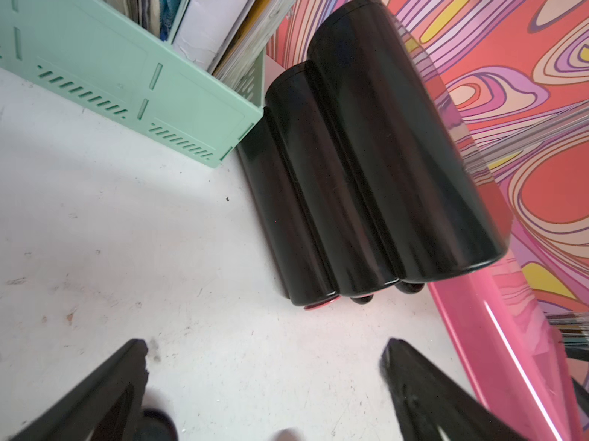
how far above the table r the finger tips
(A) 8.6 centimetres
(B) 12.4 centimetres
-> B
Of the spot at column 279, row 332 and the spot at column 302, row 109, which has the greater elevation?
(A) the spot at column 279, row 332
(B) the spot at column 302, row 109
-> B
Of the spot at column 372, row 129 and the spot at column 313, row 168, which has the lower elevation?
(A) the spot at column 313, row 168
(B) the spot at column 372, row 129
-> A
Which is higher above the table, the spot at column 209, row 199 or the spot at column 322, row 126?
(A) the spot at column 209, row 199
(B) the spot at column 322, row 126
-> B
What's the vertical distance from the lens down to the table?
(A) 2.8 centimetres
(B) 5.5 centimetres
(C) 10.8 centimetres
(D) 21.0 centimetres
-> D
